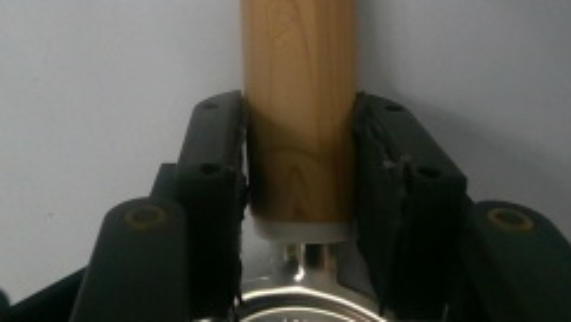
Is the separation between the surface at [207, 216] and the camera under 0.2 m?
yes

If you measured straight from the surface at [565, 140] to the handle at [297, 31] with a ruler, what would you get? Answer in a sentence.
I get 0.057 m.

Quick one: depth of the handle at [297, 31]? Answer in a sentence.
I'd estimate 0.087 m.

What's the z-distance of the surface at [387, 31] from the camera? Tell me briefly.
0.107 m.

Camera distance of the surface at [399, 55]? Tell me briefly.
0.108 m or so.

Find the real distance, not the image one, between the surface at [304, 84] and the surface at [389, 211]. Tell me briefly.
Just about 0.026 m.

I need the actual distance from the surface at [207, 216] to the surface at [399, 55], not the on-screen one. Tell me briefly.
Looks like 0.056 m.

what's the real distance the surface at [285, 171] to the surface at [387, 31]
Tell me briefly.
About 0.039 m apart.

